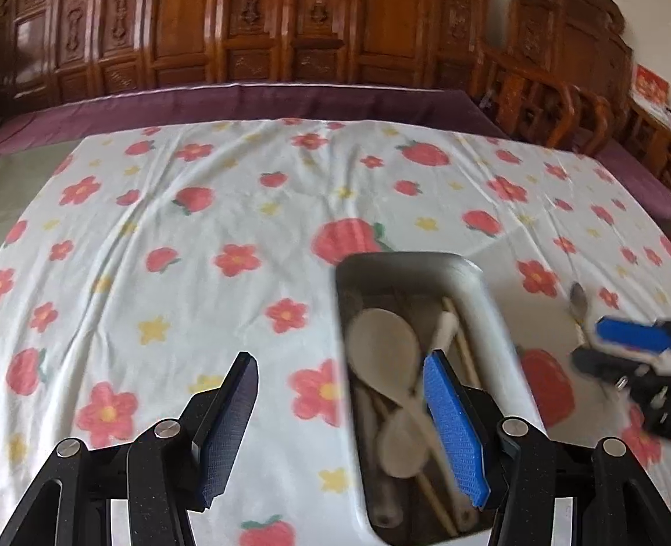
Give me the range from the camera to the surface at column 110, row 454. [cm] 6.7cm
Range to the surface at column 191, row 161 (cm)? 45.5cm
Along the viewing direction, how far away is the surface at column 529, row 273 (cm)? 35.8cm
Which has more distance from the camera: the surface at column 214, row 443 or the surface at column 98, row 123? The surface at column 98, row 123
